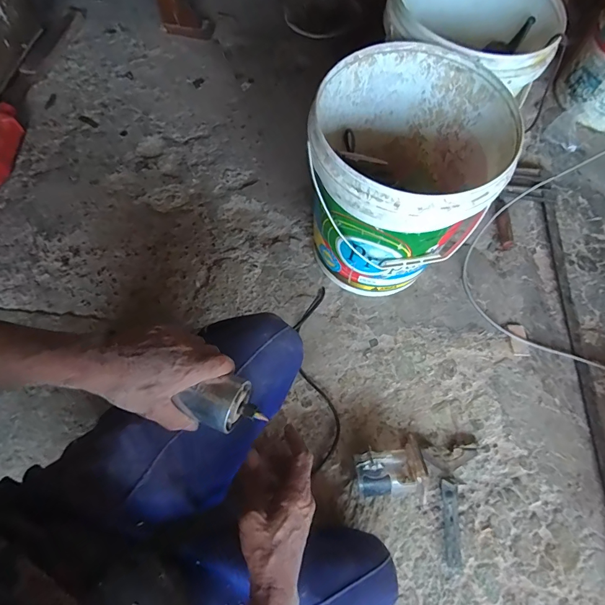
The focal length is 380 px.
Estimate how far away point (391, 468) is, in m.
0.633
